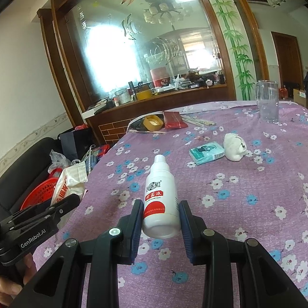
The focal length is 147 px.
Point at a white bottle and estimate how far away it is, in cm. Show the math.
Position in the image: (161, 201)
Opposite edges: (144, 196), (177, 196)
Size in the image = 177 - 144 = 33 px
Physical size ≈ 2.7 cm
Depth = focal length * physical size / size in the image = 147 * 2.7 / 33 = 12.0 cm
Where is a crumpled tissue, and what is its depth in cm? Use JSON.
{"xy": [234, 146], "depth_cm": 29.1}
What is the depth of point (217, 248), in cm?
6.4
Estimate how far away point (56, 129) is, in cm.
133.6
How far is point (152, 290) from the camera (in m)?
0.138
